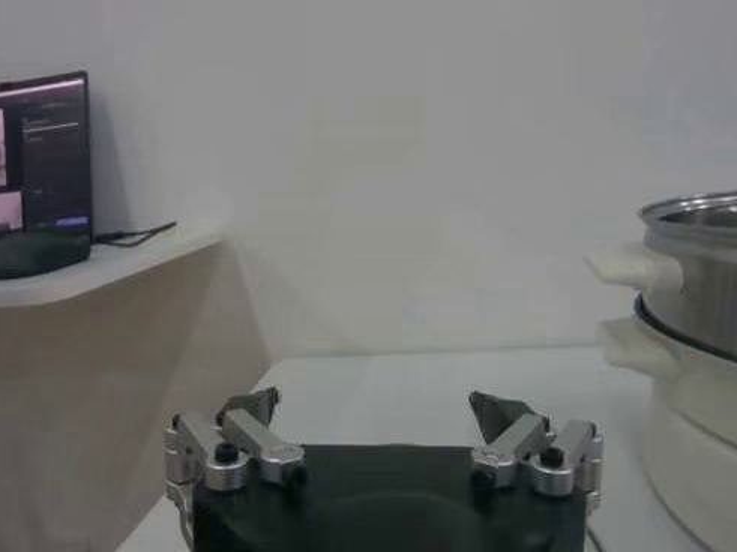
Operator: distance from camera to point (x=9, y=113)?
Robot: 0.721 meters
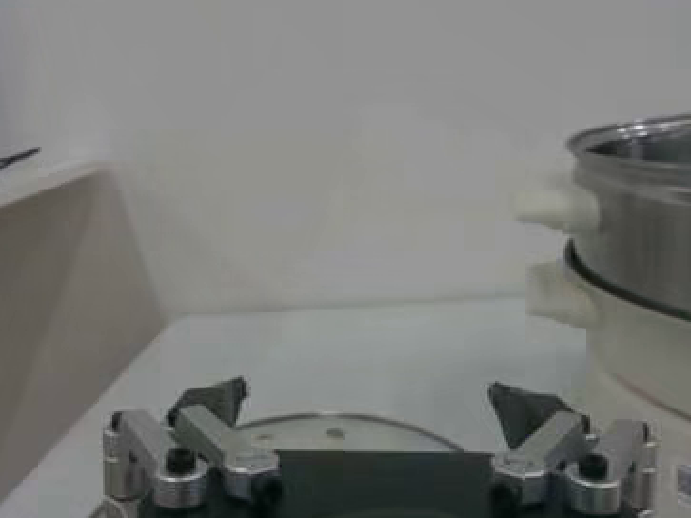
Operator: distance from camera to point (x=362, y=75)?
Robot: 0.693 meters
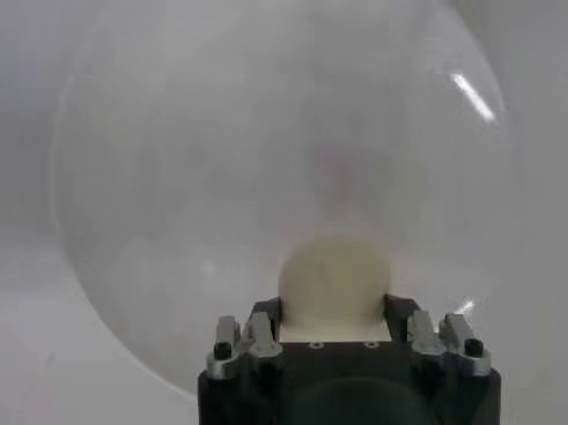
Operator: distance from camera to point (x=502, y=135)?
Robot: 0.274 meters
